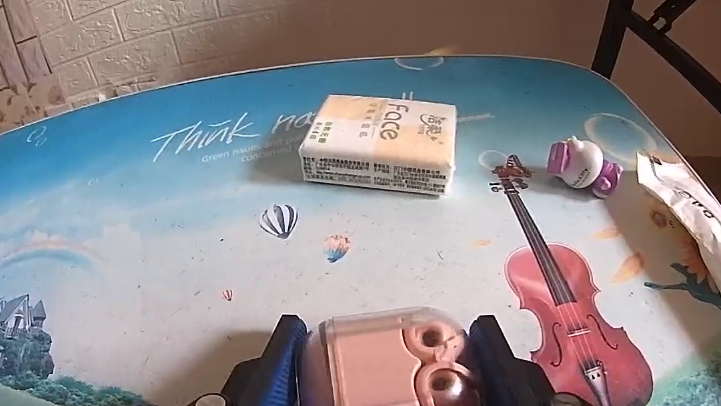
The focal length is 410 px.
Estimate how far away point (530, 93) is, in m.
0.240
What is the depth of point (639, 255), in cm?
15.1
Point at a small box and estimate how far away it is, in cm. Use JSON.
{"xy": [397, 145], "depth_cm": 16.5}
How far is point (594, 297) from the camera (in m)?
0.138
